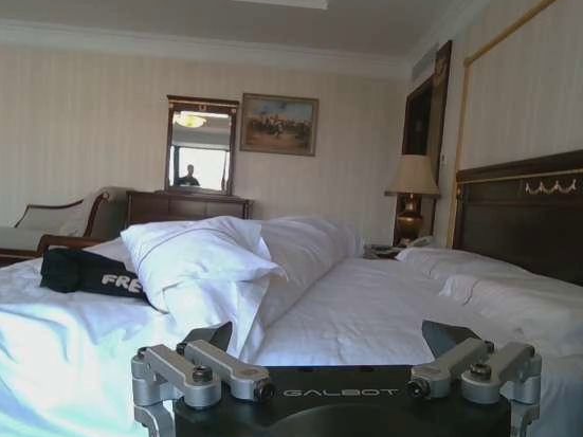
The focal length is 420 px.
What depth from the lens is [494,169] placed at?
2.25m

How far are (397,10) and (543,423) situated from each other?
3.28m

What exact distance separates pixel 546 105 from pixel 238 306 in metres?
1.82

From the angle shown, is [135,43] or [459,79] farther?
[135,43]

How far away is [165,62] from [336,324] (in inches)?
156.35

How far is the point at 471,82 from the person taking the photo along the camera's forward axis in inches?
110.48

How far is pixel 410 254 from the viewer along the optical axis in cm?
244.5

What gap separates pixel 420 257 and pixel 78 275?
1730mm

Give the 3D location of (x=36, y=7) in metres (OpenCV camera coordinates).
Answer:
(-2.278, -1.883, 3.856)

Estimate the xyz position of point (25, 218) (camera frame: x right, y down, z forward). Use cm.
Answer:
(-267.1, 0.2, 426.4)

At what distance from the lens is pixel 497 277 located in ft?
4.90

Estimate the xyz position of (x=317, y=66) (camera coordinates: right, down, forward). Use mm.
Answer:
(277, -1577, 4370)

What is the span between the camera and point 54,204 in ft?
14.34

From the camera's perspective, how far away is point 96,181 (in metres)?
4.37

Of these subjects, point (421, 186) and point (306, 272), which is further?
point (421, 186)

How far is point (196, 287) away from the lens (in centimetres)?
88.7

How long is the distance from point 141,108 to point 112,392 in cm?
401.1

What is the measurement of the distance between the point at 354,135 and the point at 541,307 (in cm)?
347.1

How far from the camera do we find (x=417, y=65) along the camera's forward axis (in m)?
4.14

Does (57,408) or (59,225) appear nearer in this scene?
(57,408)

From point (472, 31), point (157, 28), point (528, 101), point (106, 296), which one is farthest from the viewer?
point (157, 28)

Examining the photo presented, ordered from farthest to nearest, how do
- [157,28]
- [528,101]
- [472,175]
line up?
[157,28] → [472,175] → [528,101]

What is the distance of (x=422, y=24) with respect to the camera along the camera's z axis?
11.740 feet
